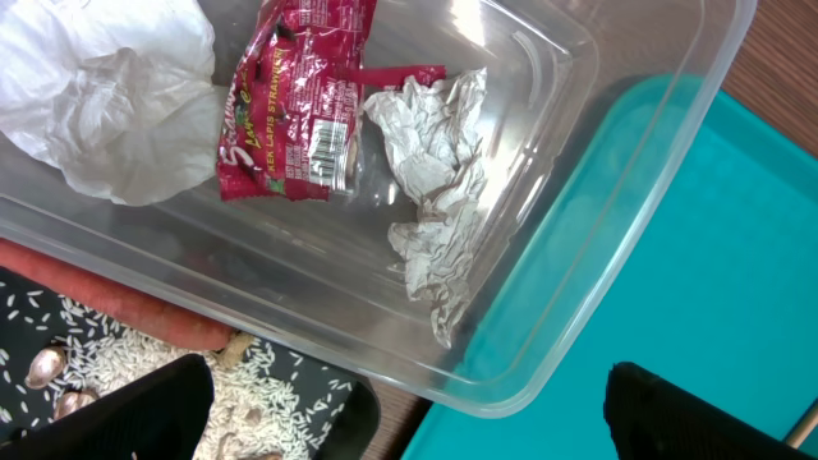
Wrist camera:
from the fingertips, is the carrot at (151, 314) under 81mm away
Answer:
no
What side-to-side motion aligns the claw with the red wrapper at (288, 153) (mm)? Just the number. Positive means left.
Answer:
+59
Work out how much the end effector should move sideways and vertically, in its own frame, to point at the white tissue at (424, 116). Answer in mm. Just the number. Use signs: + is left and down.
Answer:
(-8, -32)
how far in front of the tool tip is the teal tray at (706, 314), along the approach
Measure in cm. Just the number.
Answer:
16.0
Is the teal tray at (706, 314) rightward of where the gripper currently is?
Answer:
yes
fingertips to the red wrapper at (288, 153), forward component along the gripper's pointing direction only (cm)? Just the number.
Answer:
12.7
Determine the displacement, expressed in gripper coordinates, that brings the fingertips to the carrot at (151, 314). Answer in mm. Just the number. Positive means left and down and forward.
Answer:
(+128, +55, +95)
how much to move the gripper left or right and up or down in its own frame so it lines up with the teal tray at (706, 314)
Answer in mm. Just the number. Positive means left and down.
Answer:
(-205, +105)
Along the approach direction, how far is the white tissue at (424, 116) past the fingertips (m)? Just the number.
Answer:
0.141
